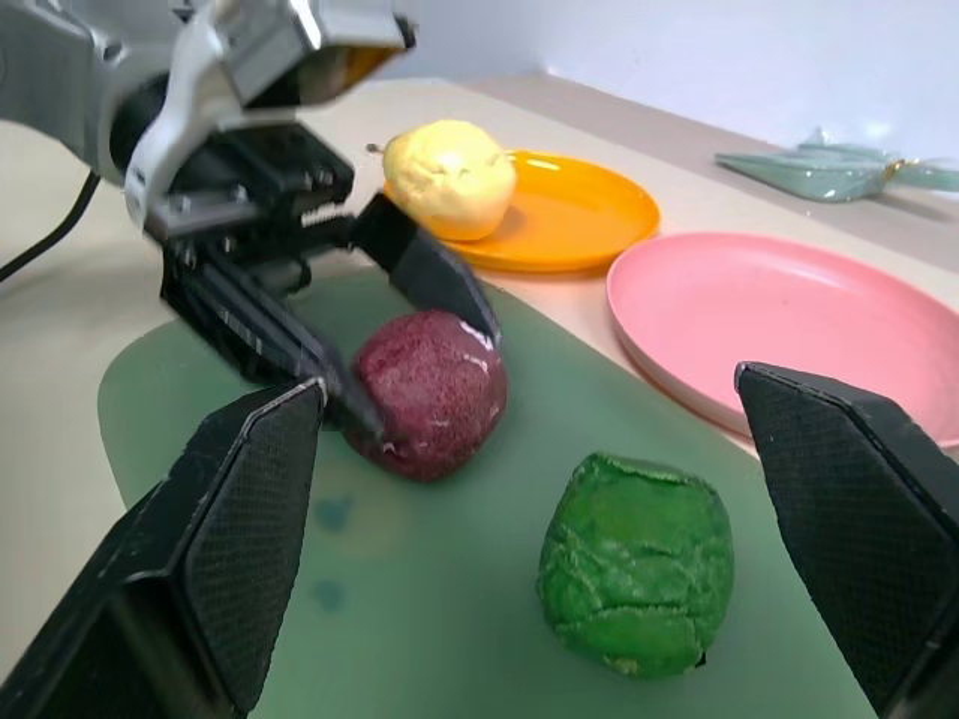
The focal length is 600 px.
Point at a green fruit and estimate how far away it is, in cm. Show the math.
Pixel: (634, 587)
Edges: (606, 663), (671, 468)
Apparent size = √((671 − 606)² + (663 − 468)²) = 206 px
Real size ≈ 5.6 cm
Depth = focal length × real size / apparent size = 600 × 5.6 / 206 = 16.3 cm
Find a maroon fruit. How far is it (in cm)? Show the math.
Pixel: (435, 375)
Edges: (377, 463), (468, 327)
Apparent size = √((468 − 377)² + (463 − 327)²) = 164 px
Real size ≈ 5.8 cm
Depth = focal length × real size / apparent size = 600 × 5.8 / 164 = 21.2 cm
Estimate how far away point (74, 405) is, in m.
0.247
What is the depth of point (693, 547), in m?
0.155
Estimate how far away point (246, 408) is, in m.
0.078
